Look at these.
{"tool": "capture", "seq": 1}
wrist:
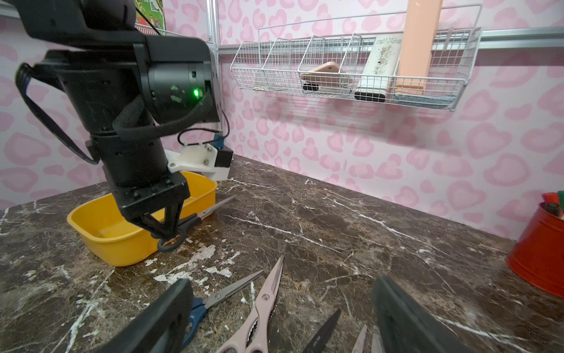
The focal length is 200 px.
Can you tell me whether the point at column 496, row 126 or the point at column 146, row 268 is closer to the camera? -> The point at column 146, row 268.
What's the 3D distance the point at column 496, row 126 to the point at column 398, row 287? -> 574 millimetres.
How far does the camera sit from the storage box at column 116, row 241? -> 301 millimetres.
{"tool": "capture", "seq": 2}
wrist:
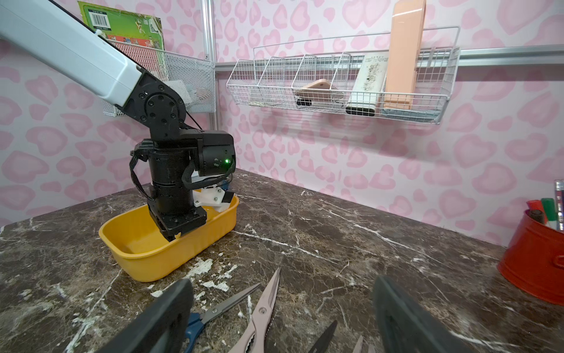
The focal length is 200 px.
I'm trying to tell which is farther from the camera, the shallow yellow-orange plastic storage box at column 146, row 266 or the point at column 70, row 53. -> The shallow yellow-orange plastic storage box at column 146, row 266.
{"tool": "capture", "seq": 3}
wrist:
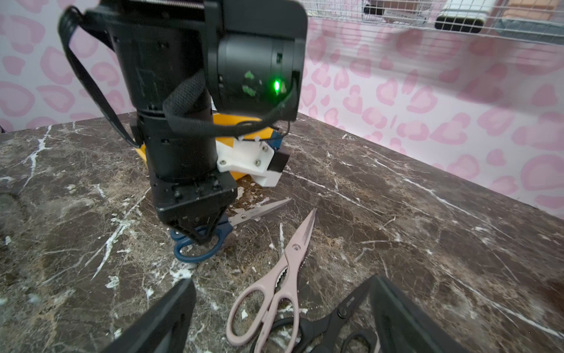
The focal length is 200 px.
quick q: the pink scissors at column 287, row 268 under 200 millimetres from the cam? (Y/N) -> N.
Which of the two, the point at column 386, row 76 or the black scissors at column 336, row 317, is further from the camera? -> The point at column 386, row 76.
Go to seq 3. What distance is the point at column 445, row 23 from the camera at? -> 323 millimetres.
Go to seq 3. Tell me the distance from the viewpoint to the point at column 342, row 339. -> 197 millimetres.
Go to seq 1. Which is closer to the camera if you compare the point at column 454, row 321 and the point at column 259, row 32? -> The point at column 454, row 321.
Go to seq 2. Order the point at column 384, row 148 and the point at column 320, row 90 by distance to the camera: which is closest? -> The point at column 320, row 90.
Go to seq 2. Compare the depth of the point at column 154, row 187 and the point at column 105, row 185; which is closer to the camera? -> The point at column 154, row 187.
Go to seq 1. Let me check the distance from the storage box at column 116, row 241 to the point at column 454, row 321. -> 503 millimetres.
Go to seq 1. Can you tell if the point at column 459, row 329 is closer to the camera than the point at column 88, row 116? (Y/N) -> N.
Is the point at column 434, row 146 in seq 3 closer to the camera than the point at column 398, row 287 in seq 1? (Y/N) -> N.
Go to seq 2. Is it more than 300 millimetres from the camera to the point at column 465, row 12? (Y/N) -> Y.
